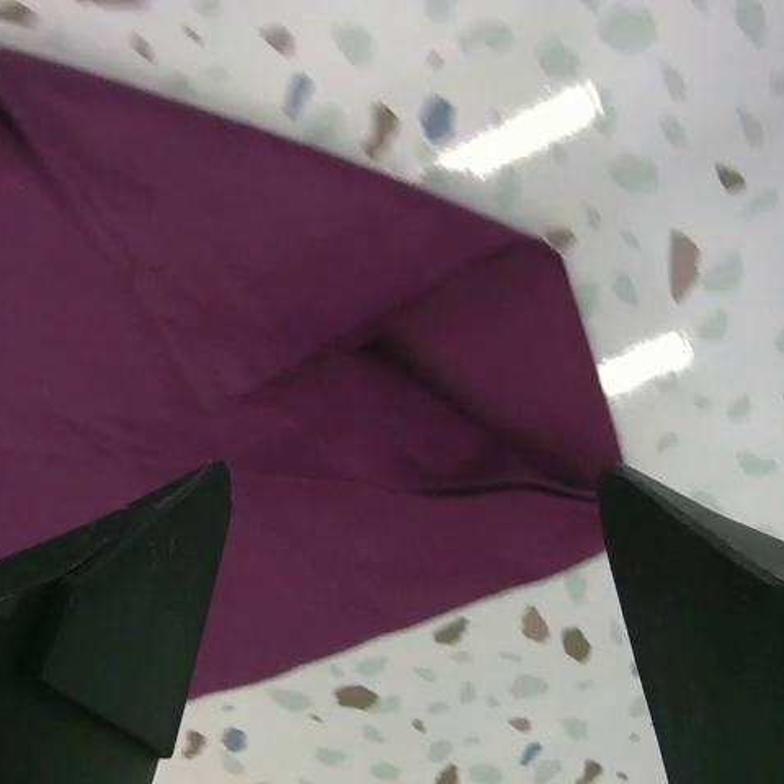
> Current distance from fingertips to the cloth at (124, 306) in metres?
Close to 0.156 meters.
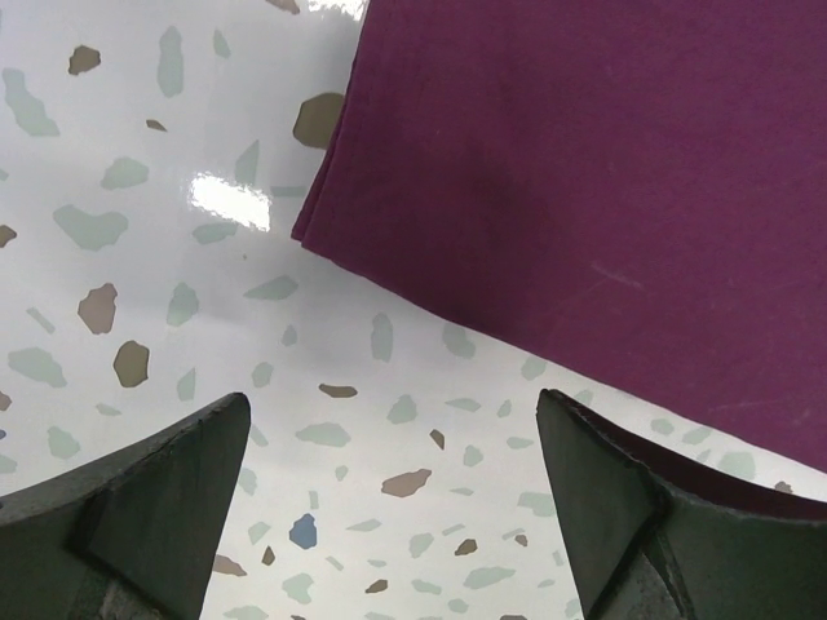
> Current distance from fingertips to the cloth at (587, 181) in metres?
Close to 0.089 meters.
